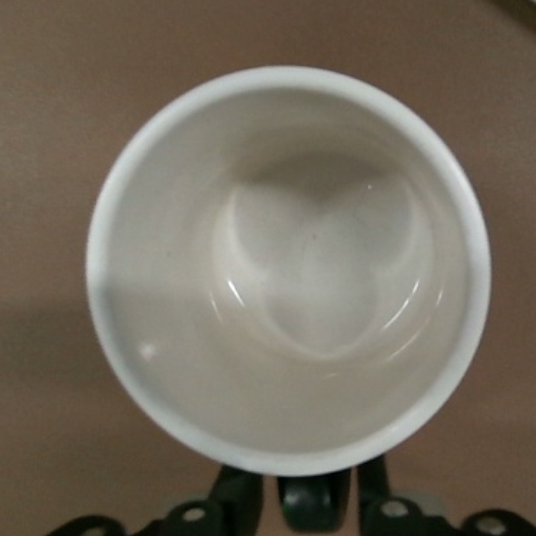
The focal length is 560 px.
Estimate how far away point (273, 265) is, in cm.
19.0
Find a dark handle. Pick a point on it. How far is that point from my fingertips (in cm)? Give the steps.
Where the fingertips would meet: at (307, 463), depth ≈ 16.4 cm
Dark handle: at (312, 500), depth ≈ 14.0 cm
Ahead = object depth - fingertip depth = 14.0 - 16.4 = -2.4 cm
Right of the fingertips ≈ 0.3 cm
Down from the fingertips ≈ 0.1 cm
Total distance = sqrt(ahead^2 + right^2 + down^2) = sqrt((-2.4)^2 + 0.3^2 + 0.1^2) = 2.4 cm
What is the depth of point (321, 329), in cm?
19.0
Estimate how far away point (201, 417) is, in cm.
12.9
